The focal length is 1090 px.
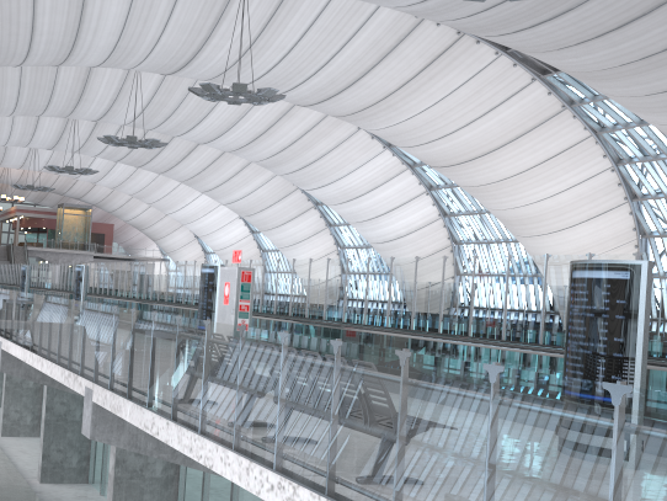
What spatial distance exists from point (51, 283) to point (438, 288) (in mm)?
39598

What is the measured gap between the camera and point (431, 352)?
51.6 ft

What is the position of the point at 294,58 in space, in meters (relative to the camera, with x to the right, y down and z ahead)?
(-1.82, -8.87, 50.73)

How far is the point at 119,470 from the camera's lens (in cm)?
2464

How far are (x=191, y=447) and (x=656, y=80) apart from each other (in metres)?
33.7

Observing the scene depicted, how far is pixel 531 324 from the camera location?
53.2ft

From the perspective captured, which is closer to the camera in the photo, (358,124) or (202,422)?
(202,422)

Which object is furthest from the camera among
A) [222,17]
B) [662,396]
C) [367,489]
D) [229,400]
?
[222,17]

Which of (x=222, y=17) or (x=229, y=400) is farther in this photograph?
(x=222, y=17)

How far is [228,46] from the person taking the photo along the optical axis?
49569 mm

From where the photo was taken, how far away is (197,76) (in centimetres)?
5430

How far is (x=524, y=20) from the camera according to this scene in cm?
3825

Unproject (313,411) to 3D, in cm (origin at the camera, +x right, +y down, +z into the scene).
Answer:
(-14, 113, 764)

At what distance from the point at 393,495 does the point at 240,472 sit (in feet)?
8.96

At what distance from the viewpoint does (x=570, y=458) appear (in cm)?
498

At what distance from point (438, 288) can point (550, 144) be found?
1477 inches

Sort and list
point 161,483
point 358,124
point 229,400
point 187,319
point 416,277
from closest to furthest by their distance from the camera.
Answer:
point 229,400
point 187,319
point 416,277
point 161,483
point 358,124

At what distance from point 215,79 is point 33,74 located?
13748 millimetres

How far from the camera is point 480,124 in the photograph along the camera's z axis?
54.4 m

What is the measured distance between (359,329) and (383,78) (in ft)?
116

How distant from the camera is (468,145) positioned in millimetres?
56005

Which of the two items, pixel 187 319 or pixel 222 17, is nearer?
pixel 187 319

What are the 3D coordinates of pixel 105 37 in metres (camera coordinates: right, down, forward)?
(-10.07, -9.40, 47.74)
